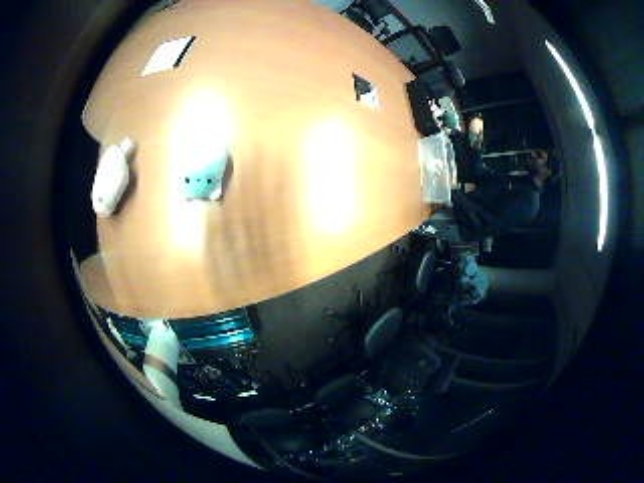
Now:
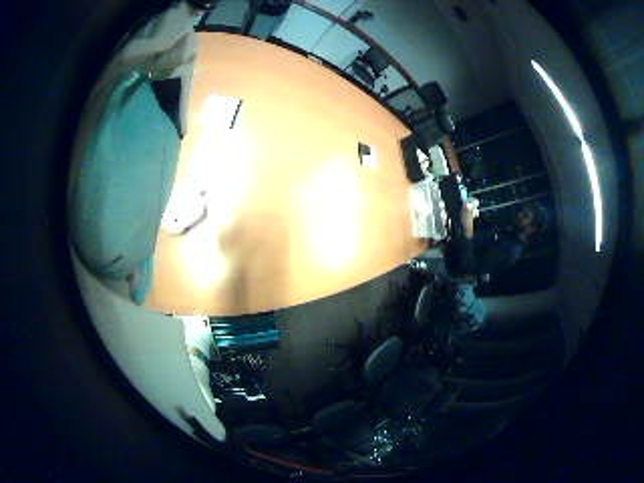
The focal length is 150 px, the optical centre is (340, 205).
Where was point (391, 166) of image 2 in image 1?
[396, 110]
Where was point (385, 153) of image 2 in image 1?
[388, 94]
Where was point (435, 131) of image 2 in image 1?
[441, 84]
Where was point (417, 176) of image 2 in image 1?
[427, 128]
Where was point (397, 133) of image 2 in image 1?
[401, 75]
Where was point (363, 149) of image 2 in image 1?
[360, 86]
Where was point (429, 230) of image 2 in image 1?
[441, 194]
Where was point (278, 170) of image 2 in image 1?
[231, 105]
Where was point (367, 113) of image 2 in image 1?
[364, 49]
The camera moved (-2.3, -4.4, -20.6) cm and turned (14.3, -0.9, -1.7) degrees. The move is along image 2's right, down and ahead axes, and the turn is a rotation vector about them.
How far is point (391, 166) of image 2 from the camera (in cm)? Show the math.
In image 1: (396, 110)
Lens distortion: too large to triangulate
Estimated depth ≈ 106.1 cm
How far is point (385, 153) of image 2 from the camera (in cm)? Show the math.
In image 1: (388, 94)
Lens distortion: too large to triangulate
Estimated depth ≈ 104.6 cm
